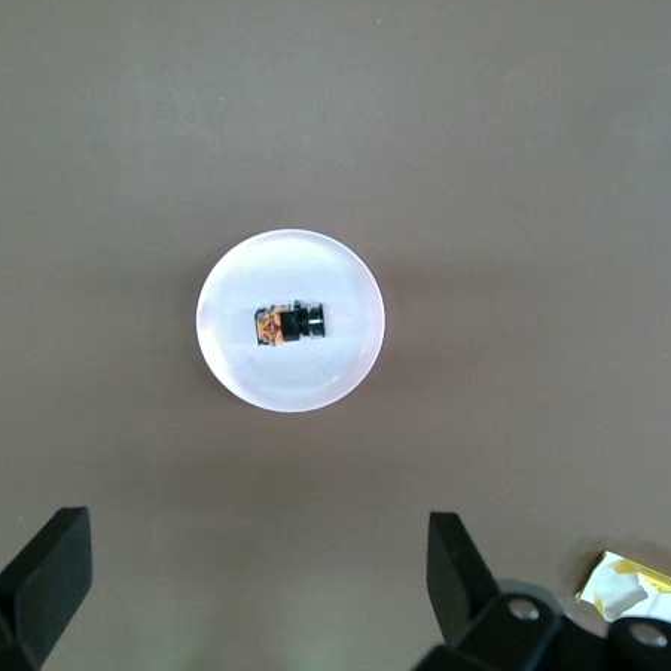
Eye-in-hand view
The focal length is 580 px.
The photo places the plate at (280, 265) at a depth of 56.9cm.
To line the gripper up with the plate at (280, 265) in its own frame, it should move 0.7cm to the left and 6.2cm up.
